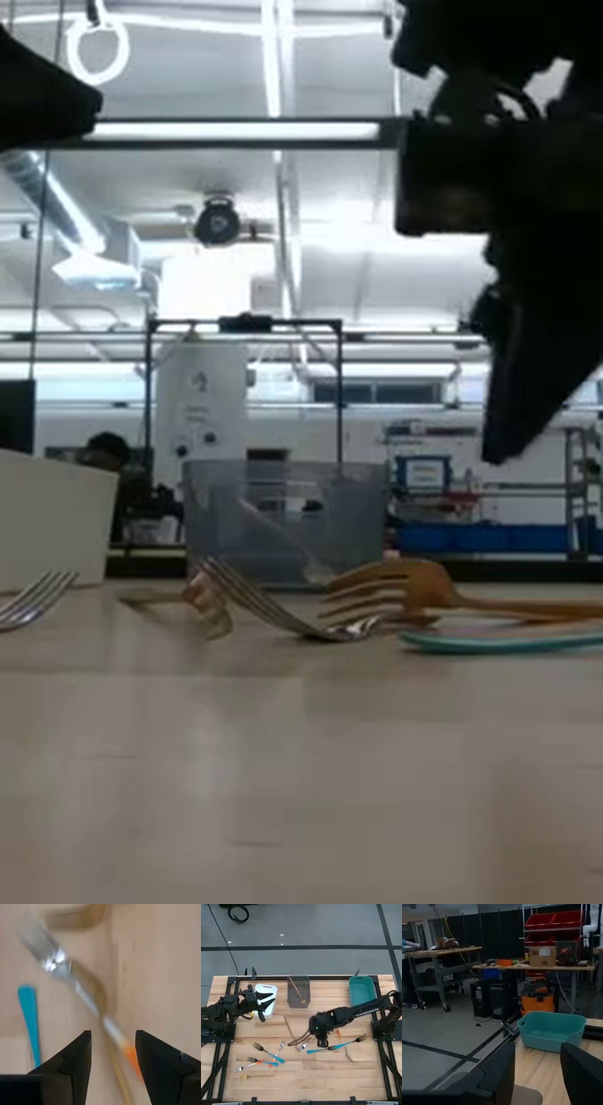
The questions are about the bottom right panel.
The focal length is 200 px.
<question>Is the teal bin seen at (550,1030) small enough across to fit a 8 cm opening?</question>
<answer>no</answer>
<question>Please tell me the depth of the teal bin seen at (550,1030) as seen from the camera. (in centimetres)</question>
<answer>I'd say 74.3 cm.</answer>
